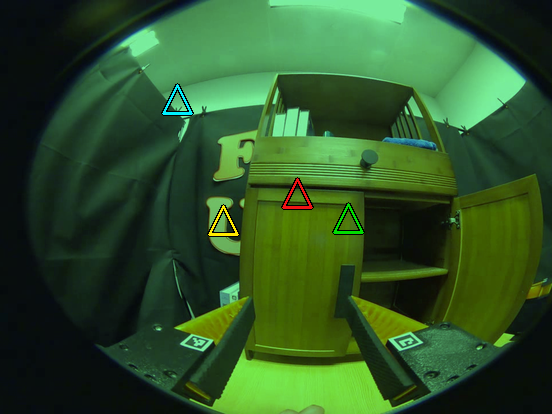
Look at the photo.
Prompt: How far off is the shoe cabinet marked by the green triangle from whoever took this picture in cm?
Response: 37.2cm

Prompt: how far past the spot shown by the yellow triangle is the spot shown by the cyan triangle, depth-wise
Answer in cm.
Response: 50.9cm

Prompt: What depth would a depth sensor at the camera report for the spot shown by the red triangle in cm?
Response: 40.3cm

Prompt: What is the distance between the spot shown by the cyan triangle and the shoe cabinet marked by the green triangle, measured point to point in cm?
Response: 202.2cm

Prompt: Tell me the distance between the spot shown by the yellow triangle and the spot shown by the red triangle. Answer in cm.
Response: 57.9cm

